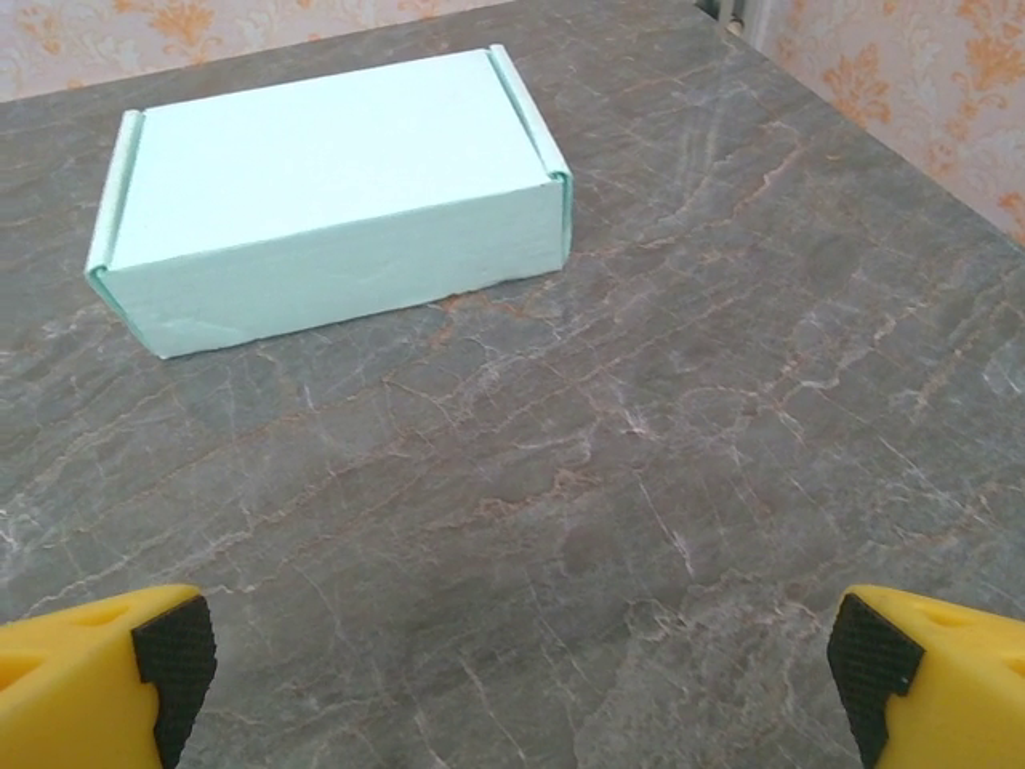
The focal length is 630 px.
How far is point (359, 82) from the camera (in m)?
0.251
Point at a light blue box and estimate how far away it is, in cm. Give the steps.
Position in the image: (279, 209)
Opposite edges: (91, 244), (562, 161)
Size in pixels = √((562 - 91)² + (244 - 161)²) = 478 px
Real size ≈ 15.5 cm
Depth = focal length · real size / size in pixels = 630 · 15.5 / 478 = 20.4 cm
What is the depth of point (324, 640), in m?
0.156
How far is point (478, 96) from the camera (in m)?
0.238
